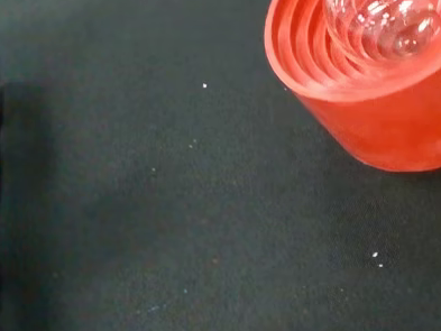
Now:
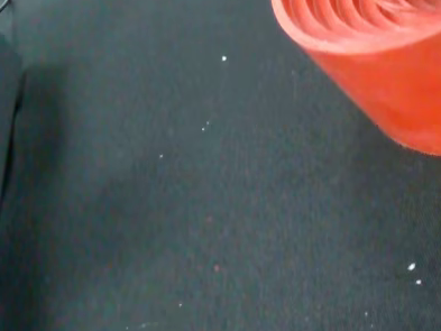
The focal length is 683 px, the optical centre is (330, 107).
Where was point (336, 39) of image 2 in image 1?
[316, 85]
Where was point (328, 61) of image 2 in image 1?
[312, 102]
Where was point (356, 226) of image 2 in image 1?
[329, 225]
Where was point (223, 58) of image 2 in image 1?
[204, 85]
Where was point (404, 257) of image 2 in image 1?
[369, 247]
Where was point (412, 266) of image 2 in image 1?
[375, 254]
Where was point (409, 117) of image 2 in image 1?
[372, 143]
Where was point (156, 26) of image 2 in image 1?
[135, 52]
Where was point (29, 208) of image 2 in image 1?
[27, 214]
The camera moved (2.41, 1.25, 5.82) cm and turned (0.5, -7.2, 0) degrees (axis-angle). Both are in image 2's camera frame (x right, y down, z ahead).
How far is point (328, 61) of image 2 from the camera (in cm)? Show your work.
Same point in image 1: (312, 102)
Lens distortion: small
With the camera's turn undone = (312, 102) rotated by (-0.5, 7.2, 0) degrees = (398, 108)
Parallax in x = 398 - 328 = 70 px
Pixels from centre = 398 - 330 = 68 px
Depth = (focal length * move right - pixels from centre * move ahead) / parallax = (683 * 2.41 - 68 * 5.82) / 70 = (1646.03 - 395.76) / 70 = 1250.27 / 70 = 17.9 cm
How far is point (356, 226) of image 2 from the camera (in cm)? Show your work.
Same point in image 1: (329, 225)
Lens distortion: small
With the camera's turn undone = (329, 225) rotated by (-0.5, 7.2, 0) degrees = (415, 232)
Parallax in x = 415 - 356 = 59 px
Pixels from centre = 415 - 330 = 85 px
Depth = (focal length * move right - pixels from centre * move ahead) / parallax = (683 * 2.41 - 85 * 5.82) / 59 = (1646.03 - 494.7) / 59 = 1151.33 / 59 = 19.5 cm
